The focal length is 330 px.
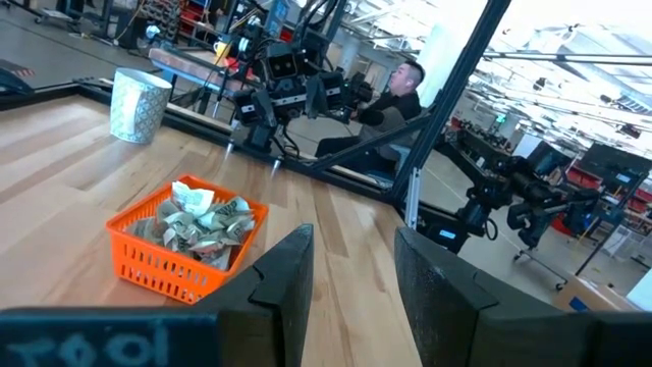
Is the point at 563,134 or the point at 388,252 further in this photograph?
the point at 563,134

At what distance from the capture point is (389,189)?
0.84 meters

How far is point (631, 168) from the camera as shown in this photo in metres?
2.83

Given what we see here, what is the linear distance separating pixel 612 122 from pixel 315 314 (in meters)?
4.80

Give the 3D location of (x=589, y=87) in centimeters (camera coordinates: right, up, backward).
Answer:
(315.2, 120.3, -393.9)

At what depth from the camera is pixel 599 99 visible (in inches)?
152.62

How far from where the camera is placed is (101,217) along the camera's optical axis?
345 mm

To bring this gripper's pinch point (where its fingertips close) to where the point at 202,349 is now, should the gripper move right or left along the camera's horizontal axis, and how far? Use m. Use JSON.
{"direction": "left", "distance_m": 0.024}

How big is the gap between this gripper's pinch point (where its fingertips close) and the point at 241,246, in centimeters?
25.6

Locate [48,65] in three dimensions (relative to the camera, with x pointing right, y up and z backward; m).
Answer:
(-2.431, 1.051, -2.835)

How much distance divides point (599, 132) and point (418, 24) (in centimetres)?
247.4

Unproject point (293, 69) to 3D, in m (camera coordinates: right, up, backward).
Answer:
(-0.058, 0.196, -0.552)

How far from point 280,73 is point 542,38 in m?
4.79

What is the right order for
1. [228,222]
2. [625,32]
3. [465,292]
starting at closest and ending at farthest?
[465,292] < [228,222] < [625,32]

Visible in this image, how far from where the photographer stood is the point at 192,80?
1791 millimetres

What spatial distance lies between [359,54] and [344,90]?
359.1 cm

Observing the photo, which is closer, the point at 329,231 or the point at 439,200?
the point at 329,231

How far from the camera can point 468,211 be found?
882 millimetres

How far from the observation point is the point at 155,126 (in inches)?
22.82

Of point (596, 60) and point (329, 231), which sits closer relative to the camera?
point (329, 231)

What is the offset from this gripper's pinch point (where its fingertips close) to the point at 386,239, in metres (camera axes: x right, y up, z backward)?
(0.095, -0.075, -0.485)

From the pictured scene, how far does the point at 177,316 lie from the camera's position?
3.5cm

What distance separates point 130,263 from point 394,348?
0.27 metres

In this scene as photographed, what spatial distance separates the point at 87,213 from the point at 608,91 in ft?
16.93

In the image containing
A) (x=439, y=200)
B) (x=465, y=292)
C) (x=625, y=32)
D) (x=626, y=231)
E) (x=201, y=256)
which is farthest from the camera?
(x=625, y=32)

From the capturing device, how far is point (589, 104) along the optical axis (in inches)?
153.44

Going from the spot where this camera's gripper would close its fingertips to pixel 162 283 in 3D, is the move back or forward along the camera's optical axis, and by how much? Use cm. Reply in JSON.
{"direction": "forward", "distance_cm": 17.7}
